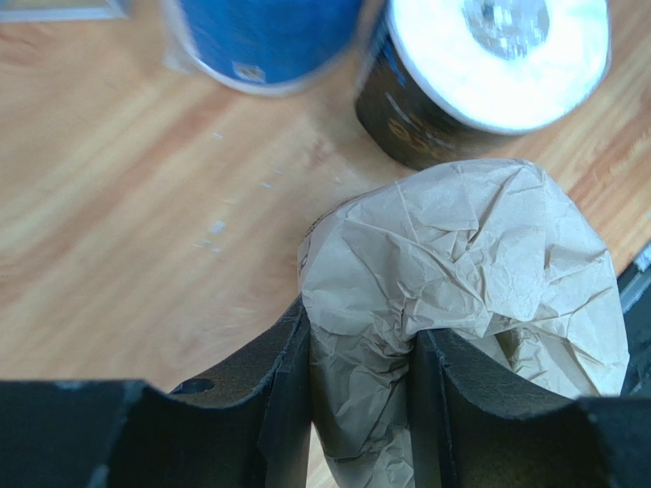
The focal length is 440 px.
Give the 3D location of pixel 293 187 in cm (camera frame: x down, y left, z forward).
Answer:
(-3.5, 1.9, 27.3)

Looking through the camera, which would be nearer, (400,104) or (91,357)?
(400,104)

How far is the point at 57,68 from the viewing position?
0.263m

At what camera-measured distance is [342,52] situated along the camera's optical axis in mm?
256

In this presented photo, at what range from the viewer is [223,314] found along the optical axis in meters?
0.268

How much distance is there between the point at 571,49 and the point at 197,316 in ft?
0.775

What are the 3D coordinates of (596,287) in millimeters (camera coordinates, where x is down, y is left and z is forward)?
(13, -82, 125)

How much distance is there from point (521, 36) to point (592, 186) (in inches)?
6.38

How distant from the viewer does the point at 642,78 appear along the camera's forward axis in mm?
297

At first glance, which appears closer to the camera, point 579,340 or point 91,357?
point 579,340

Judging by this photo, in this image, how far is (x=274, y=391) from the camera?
0.247 ft

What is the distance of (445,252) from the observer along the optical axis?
114mm

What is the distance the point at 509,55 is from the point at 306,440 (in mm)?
166

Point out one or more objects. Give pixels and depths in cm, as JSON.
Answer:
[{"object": "blue-wrapped roll", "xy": [262, 41], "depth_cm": 20.0}, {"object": "dark-wrapped roll", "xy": [481, 76], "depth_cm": 17.8}]

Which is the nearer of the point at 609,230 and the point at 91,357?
the point at 91,357

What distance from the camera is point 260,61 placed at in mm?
220

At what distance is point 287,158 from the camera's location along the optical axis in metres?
0.274

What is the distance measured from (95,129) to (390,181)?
175 millimetres
